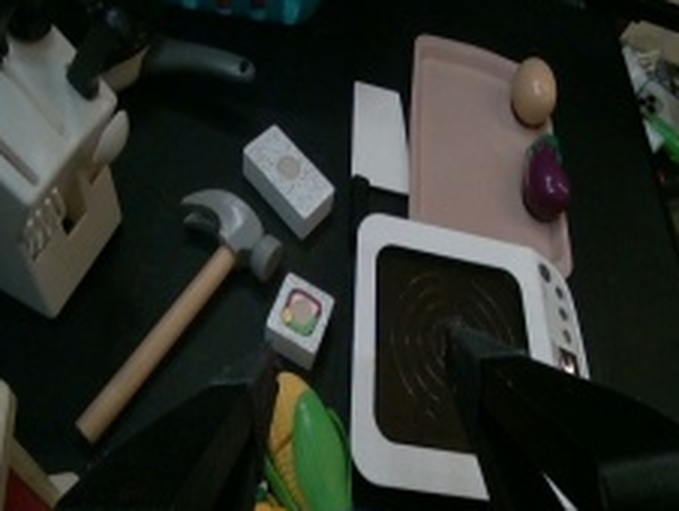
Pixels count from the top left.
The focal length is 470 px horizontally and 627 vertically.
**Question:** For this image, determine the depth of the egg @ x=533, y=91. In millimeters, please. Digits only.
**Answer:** 458

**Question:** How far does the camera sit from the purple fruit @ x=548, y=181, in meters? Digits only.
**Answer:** 0.409

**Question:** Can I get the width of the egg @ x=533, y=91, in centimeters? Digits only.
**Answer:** 4.2

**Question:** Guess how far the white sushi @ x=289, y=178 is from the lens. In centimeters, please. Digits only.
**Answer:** 36.4

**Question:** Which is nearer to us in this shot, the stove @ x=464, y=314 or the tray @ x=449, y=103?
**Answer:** stove

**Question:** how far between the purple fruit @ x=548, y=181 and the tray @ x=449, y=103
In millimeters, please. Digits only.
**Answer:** 117

